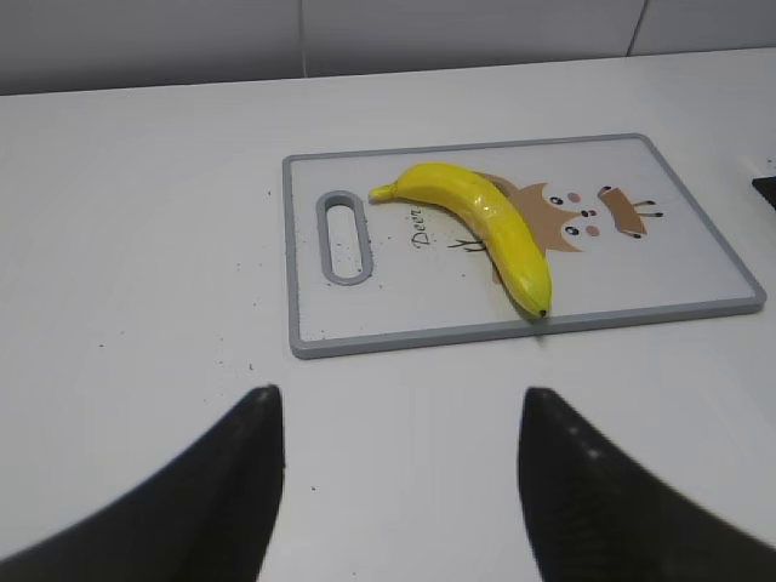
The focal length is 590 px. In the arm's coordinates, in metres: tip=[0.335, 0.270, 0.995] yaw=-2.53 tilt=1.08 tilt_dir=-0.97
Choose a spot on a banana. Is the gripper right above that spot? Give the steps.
Banana: pixel (485, 223)
Going straight down, the gripper lands: below the picture
Offset right in the picture ≈ 0.074 m
Offset up in the picture ≈ 0.273 m
Picture right, in the arm's axes = (cos(yaw), sin(yaw)) = (cos(-2.53), sin(-2.53)) = (-0.819, -0.574)
Picture up, in the arm's axes = (-sin(yaw), cos(yaw)) = (0.574, -0.819)
Move = offset right × picture right + offset up × picture up = 0.074 × (-0.819, -0.574) + 0.273 × (0.574, -0.819) = (0.096, -0.266) m
New position = tip + move = (0.335, 0.270) + (0.096, -0.266) = (0.431, 0.004) m
Length of the move = √(0.096² + (-0.266)²) = 0.283 m
Lined up (within 0.02 m)? 0.283 ≥ 0.02, so no
